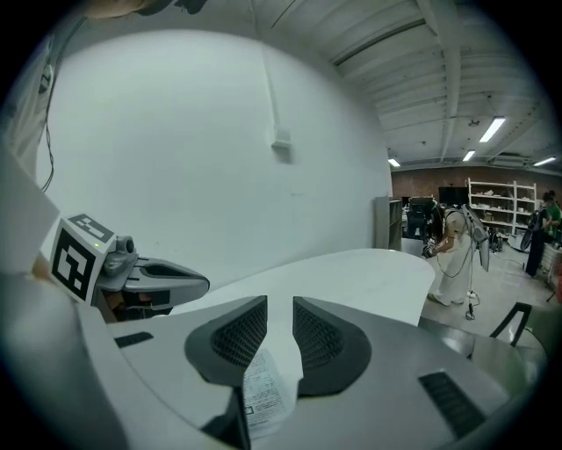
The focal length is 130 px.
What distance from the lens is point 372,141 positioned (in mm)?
1130

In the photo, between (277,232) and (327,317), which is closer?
(327,317)

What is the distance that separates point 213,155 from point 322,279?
60.2 cm

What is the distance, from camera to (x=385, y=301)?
0.283 meters

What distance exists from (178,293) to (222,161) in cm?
46.2

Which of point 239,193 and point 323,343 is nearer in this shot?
point 323,343

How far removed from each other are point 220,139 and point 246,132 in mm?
114

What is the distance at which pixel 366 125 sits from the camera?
1058mm

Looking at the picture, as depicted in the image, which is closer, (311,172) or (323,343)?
(323,343)

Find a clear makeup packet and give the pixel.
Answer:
(262, 391)

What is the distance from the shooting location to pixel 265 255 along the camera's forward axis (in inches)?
22.30

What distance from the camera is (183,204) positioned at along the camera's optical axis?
1.266ft

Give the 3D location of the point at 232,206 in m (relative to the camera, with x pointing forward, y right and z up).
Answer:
(0.475, -0.171, 0.087)

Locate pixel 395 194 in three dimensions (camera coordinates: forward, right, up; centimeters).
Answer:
(370.6, 413.3, 126.4)

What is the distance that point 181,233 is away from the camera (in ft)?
1.278

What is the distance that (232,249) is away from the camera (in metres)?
0.489

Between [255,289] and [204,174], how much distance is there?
442 millimetres

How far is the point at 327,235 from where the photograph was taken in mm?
771
